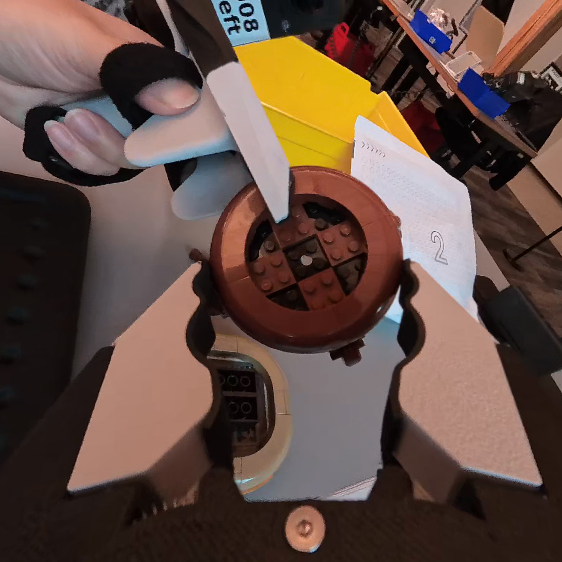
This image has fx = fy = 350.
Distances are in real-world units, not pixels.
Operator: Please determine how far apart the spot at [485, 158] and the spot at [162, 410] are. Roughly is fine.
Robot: 3.17 m
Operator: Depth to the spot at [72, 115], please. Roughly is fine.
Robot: 0.18 m
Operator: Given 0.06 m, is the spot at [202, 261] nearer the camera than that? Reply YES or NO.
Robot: NO
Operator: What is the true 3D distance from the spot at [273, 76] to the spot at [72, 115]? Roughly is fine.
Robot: 0.37 m
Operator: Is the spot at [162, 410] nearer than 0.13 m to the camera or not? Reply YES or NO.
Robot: YES
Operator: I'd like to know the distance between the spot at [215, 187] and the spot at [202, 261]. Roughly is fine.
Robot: 0.06 m
